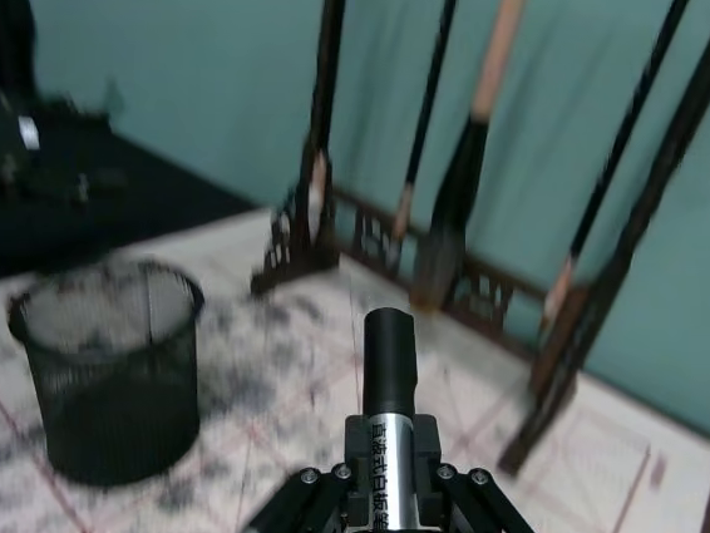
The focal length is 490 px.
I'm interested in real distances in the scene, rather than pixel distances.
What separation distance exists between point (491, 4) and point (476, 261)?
21.2 cm

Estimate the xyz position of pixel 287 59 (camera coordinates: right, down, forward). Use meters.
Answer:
(-0.070, -0.218, 0.524)

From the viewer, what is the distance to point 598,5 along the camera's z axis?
0.347m

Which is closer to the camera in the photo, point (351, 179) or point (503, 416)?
point (503, 416)

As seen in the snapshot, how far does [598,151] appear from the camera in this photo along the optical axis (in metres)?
0.377

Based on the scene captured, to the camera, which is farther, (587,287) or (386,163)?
(386,163)

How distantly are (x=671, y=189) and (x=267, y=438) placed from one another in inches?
12.96

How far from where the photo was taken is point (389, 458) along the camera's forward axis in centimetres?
15.0

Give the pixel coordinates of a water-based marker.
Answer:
(389, 361)

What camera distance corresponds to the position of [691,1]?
31.4 cm

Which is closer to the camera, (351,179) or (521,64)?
(521,64)

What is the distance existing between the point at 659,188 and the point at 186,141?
56.4 centimetres

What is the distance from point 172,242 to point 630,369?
39.7cm

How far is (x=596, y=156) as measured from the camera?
0.379 m

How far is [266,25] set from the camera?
523 millimetres

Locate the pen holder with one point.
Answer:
(107, 374)

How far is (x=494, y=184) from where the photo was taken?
439mm

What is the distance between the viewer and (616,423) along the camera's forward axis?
30.9cm

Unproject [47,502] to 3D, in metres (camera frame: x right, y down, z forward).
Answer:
(-0.143, 0.110, 0.230)
